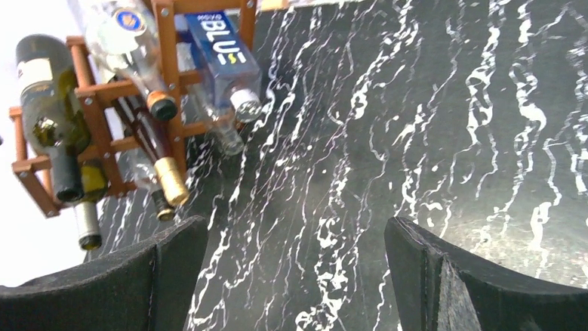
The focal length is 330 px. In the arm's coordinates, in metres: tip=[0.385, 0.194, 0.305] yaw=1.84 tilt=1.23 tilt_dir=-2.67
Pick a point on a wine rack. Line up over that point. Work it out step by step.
Wine rack: at (96, 94)
Where the gripper would land: (424, 262)
Gap right in the picture ≈ -0.341 m
Gap up in the picture ≈ 0.209 m
Picture right, in the arm's axes = (cos(yaw), sin(yaw)) = (cos(1.84), sin(1.84)) = (-0.266, 0.964)
Picture up, in the arm's axes = (-sin(yaw), cos(yaw)) = (-0.964, -0.266)
Move = gap right * picture right + gap up * picture up = -0.341 * (-0.266, 0.964) + 0.209 * (-0.964, -0.266) = (-0.111, -0.384) m
Target = tip + move = (0.385, 0.194) + (-0.111, -0.384) = (0.274, -0.190) m
Length of the move = sqrt((-0.111)^2 + (-0.384)^2) = 0.400 m
Lined up before the move (within 0.02 m)? 0.400 >= 0.02, so no
